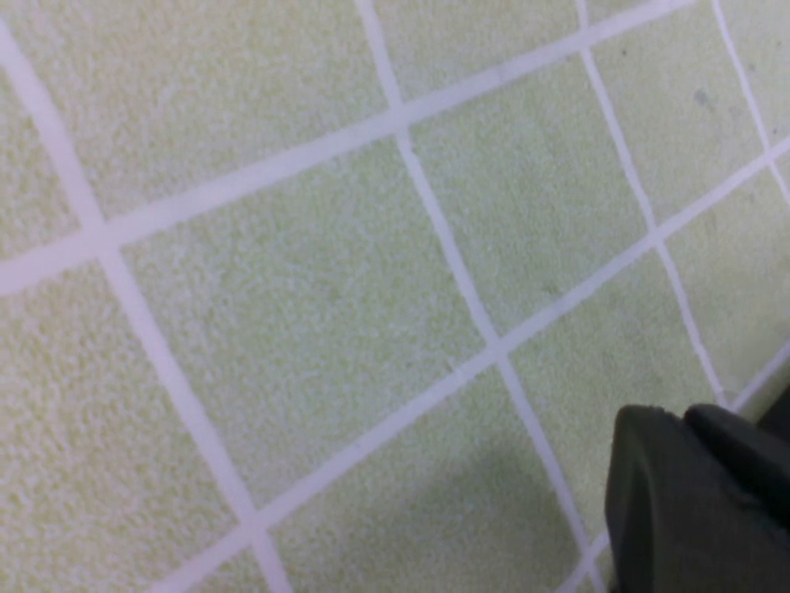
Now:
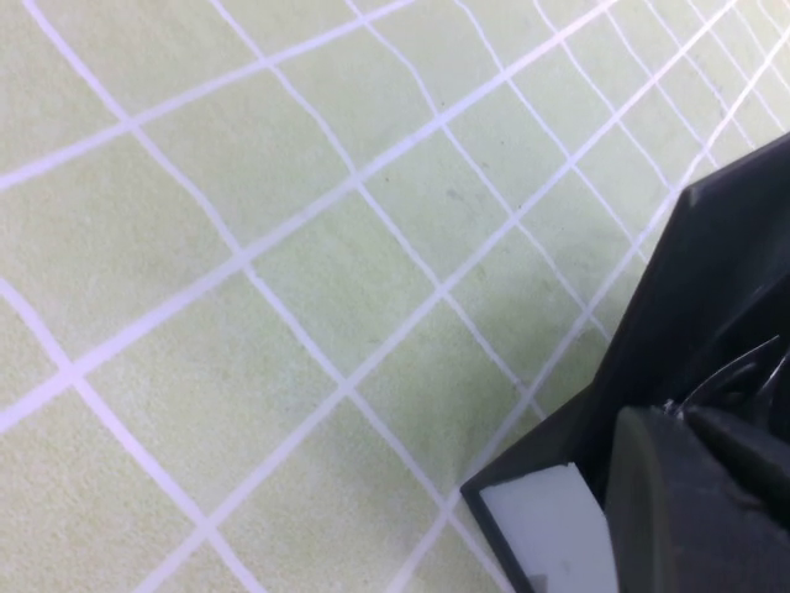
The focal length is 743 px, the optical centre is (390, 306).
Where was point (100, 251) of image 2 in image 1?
[190, 47]
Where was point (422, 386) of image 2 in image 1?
[598, 372]
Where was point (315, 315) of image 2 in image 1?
[479, 232]
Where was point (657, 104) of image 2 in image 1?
out of view
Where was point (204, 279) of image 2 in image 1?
[336, 136]
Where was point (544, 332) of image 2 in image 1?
[767, 329]
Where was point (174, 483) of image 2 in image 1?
[222, 447]
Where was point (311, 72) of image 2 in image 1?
out of view
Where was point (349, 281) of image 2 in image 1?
[538, 191]
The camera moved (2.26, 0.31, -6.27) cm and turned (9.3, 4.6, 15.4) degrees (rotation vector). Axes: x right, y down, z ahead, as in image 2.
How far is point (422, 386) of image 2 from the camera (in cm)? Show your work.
In image 1: (598, 372)
Lens distortion: small
Corrected for the turn = (598, 372) rotated by (-9.3, -4.6, -15.4) degrees = (565, 442)
Disparity in x = 565 - 422 = 143 px
Pixels from centre = 565 - 390 = 175 px
Depth = (focal length × move right - pixels from centre × move ahead) / disparity = (743 × 2.26 - 175 × (-6.27)) / 143 = (1679.18 - (-1097.25)) / 143 = 2776.43 / 143 = 19.4 cm
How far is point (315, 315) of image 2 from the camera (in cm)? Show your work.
In image 1: (479, 232)
Lens distortion: small
Corrected for the turn = (479, 232) rotated by (-9.3, -4.6, -15.4) degrees = (413, 339)
Disparity in x = 413 - 315 = 98 px
Pixels from centre = 413 - 390 = 23 px
Depth = (focal length × move right - pixels from centre × move ahead) / disparity = (743 × 2.26 - 23 × (-6.27)) / 98 = (1679.18 - (-144.21)) / 98 = 1823.39 / 98 = 18.6 cm
